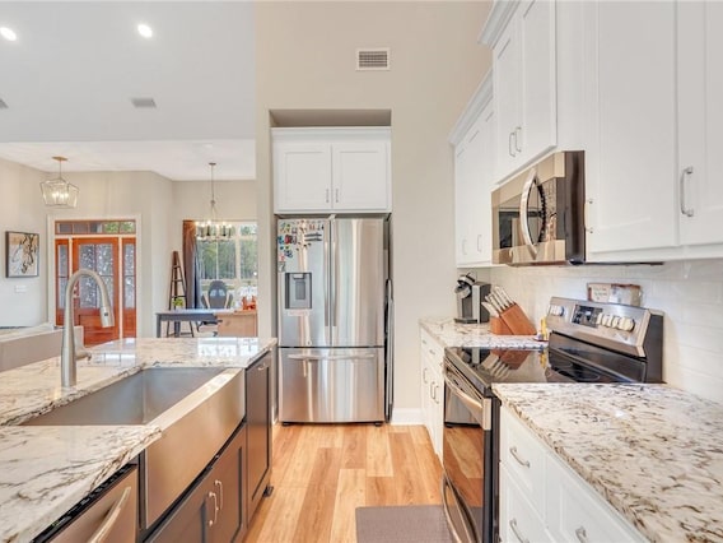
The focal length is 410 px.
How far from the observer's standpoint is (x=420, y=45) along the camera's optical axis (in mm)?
3446

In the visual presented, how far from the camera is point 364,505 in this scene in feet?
7.53

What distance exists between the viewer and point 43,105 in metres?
4.94

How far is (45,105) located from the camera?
4.95 m

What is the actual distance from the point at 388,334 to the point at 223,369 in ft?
5.97

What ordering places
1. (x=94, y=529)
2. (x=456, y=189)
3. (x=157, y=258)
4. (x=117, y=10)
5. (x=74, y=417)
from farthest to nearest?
(x=157, y=258) > (x=117, y=10) > (x=456, y=189) > (x=74, y=417) > (x=94, y=529)

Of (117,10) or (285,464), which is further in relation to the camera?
(117,10)

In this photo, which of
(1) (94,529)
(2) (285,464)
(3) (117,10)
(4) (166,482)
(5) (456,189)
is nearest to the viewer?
(1) (94,529)

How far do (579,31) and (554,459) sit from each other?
4.25 feet

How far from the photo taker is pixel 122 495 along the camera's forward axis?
92 cm

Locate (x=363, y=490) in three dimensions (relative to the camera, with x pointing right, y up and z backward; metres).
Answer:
(0.01, -1.31, -2.45)

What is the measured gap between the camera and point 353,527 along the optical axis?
211cm

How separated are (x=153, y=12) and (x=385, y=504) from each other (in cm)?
476

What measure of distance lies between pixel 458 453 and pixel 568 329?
2.49 ft

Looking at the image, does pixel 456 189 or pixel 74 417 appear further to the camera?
pixel 456 189

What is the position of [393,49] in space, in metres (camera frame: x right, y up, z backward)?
(0.27, 1.87, -3.44)

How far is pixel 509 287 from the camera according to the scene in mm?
2951

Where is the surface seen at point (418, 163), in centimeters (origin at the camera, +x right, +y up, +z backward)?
(48, 91, -345)

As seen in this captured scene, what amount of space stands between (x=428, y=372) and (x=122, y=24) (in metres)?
4.48

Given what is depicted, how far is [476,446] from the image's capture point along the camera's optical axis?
156 cm

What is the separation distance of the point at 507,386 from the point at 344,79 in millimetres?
2932

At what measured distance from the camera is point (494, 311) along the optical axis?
2.57 meters
